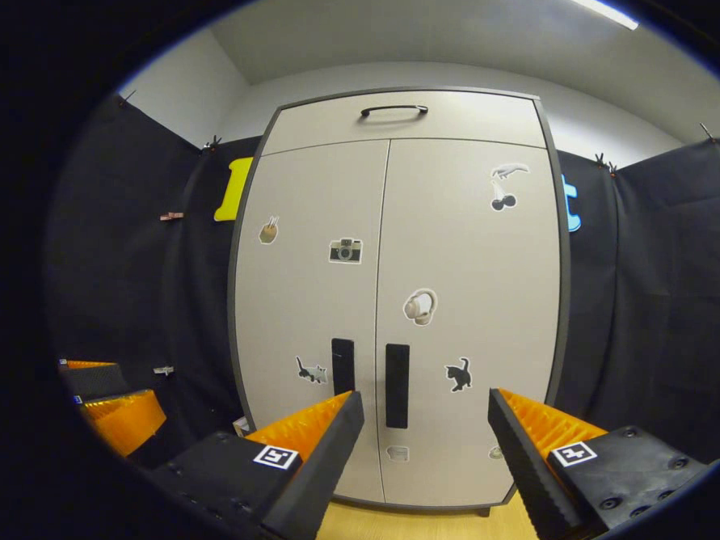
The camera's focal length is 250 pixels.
the spot at pixel (573, 226) minus the spot at pixel (245, 371) depth ... 6.3 in
the spot at pixel (466, 363) distance from lens ... 11.3 in
camera range to the shoe cabinet located at (398, 303) ... 12.8 in
the spot at pixel (459, 150) z-depth ... 12.4 in
the spot at pixel (326, 158) vs the spot at pixel (353, 375) nearer ... the spot at pixel (353, 375)
the spot at pixel (305, 343) observed depth ... 14.3 in
true distance the shoe cabinet located at (398, 303) to the spot at pixel (245, 371) ... 14.1 in
